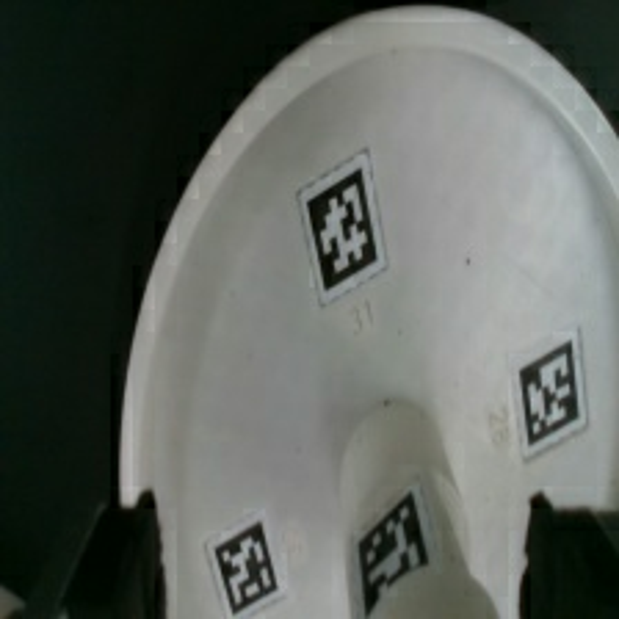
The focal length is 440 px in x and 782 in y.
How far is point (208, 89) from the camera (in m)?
0.147
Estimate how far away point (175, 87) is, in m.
0.146
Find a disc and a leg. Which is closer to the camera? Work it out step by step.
Disc: at (305, 332), depth ≈ 16.3 cm
Leg: at (415, 512), depth ≈ 13.5 cm
Depths: 13.5 < 16.3
Closer to the camera: leg
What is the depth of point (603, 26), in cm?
14.8
